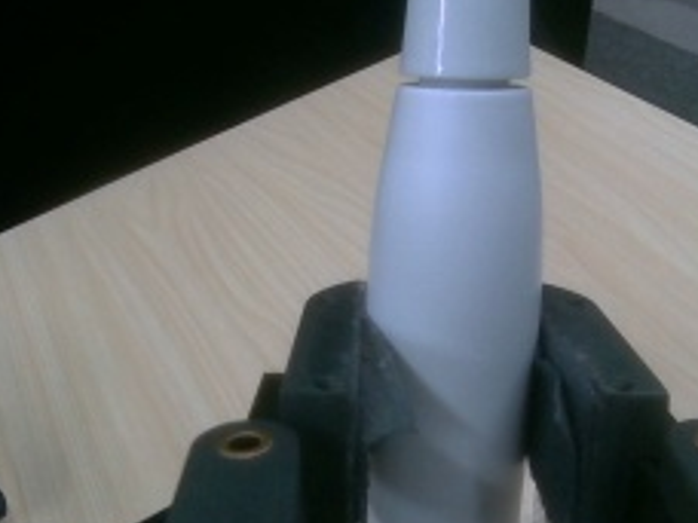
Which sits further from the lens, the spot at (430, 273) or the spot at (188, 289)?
The spot at (188, 289)
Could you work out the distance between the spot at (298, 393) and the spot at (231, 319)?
Approx. 35 cm
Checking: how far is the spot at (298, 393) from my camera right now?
Approx. 7 cm
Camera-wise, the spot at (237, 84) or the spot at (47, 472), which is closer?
The spot at (47, 472)
